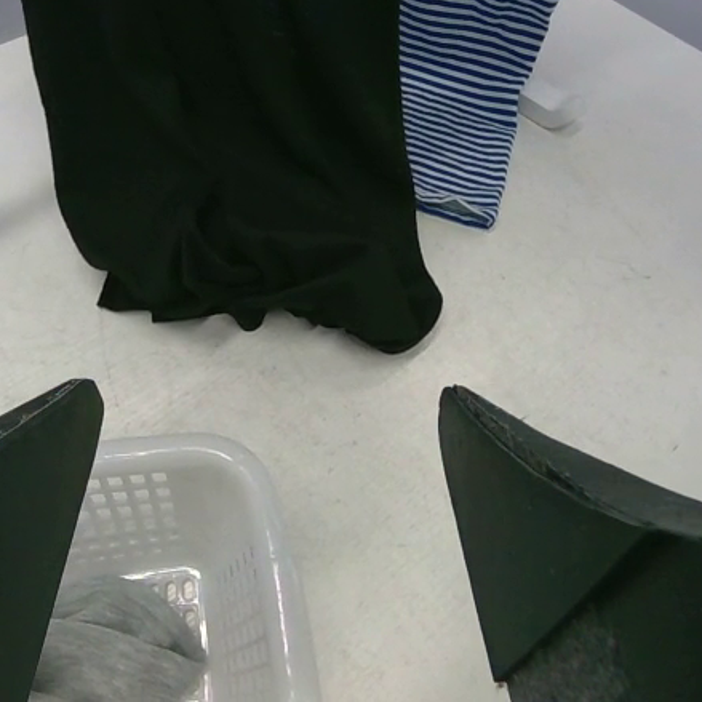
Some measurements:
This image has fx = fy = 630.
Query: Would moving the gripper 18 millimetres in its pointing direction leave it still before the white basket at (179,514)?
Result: yes
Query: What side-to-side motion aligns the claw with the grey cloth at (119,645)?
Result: 8.0 centimetres left
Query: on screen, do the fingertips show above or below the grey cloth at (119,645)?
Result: above
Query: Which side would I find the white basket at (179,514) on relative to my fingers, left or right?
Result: left
